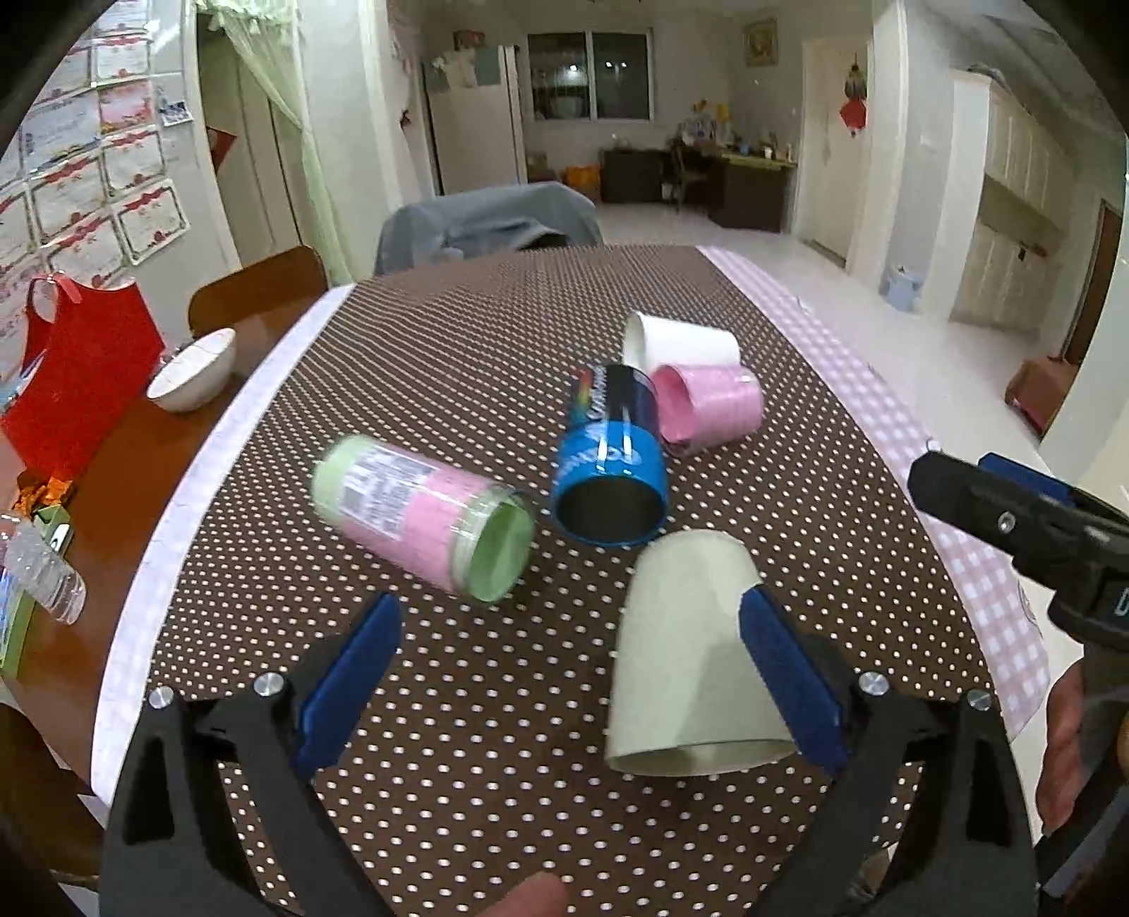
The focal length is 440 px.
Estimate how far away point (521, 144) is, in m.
2.792
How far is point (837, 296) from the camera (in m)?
2.265
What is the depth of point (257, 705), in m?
0.057
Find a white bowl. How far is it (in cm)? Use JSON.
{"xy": [202, 380], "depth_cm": 41.4}
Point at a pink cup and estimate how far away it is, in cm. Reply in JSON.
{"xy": [707, 405], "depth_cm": 27.6}
